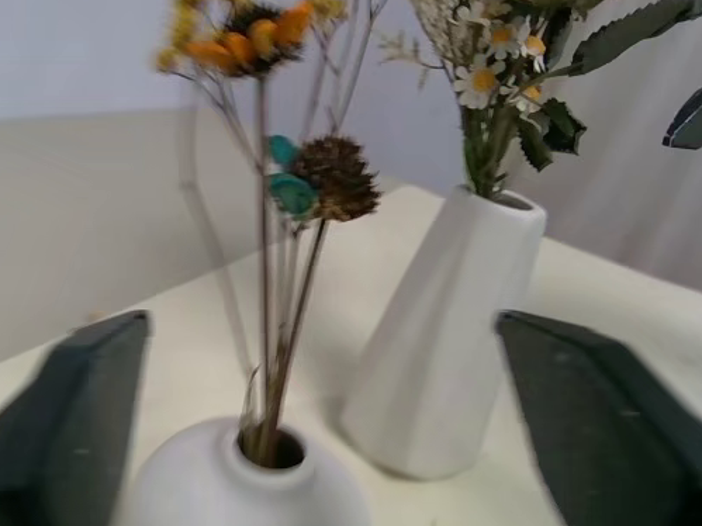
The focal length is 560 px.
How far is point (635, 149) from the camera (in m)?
1.033
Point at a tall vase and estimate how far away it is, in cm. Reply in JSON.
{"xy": [429, 371], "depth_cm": 25.8}
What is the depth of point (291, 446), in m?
0.158
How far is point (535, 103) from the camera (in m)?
0.207
